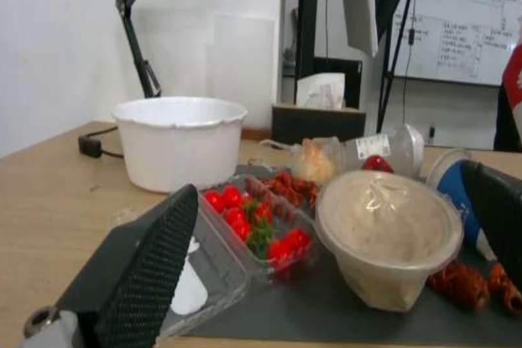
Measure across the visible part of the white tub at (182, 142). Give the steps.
Physical size ≈ 18.0 cm
Edge pixels: (123, 149), (240, 136)
Size in pixels = sqrt((240 - 123)^2 + (149 - 136)^2) = 118 px
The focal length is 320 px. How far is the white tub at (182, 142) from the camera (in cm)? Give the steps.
Distance = focal length * physical size / size in pixels = 320 * 18.0 / 118 = 48.8 cm
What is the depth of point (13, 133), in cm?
83.2
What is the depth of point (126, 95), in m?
0.829
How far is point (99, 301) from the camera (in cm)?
6.6
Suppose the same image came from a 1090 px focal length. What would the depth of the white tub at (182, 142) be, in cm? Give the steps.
Distance = focal length * physical size / size in pixels = 1090 * 18.0 / 118 = 166.3 cm
